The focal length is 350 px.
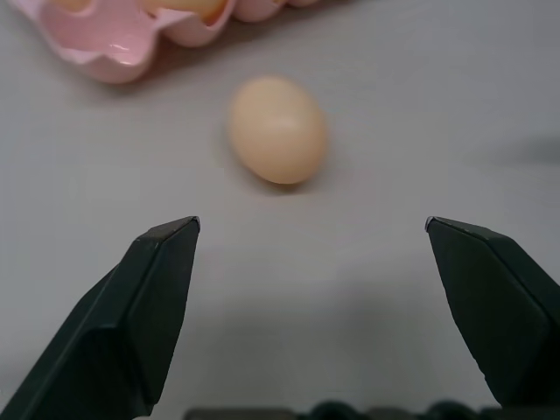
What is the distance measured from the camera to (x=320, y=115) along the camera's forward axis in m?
0.142

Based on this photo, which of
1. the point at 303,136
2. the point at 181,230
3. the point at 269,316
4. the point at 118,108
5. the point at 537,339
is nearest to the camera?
the point at 537,339

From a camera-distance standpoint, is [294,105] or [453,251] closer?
[453,251]

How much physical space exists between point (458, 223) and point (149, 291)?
0.260 ft

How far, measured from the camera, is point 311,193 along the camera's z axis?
15.2 centimetres

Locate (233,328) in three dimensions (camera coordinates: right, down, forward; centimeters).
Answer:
(-1.4, 3.5, 10.2)

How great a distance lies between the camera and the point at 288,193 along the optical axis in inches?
5.92

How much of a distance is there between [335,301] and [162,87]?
0.137m

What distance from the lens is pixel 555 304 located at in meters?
0.060

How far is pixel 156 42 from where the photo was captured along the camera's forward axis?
0.528 ft

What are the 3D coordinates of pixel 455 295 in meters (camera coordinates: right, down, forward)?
(0.045, 0.022, 0.087)

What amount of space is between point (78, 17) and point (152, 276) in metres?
0.161

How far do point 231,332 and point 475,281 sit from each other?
6.6cm

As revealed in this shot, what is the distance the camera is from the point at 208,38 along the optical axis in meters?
0.179

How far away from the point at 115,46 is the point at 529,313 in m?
0.198

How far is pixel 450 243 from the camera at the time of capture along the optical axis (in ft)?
0.297

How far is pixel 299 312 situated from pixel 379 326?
0.026 meters

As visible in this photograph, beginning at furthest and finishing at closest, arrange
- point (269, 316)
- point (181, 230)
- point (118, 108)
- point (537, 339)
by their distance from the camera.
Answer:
point (118, 108) → point (269, 316) → point (181, 230) → point (537, 339)

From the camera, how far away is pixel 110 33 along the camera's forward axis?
0.566ft

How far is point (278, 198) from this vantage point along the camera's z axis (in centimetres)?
14.8

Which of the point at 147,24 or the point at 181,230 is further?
the point at 147,24

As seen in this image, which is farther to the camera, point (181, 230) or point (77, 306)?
point (181, 230)

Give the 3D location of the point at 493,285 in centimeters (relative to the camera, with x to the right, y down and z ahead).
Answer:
(4.5, 1.6, 7.2)
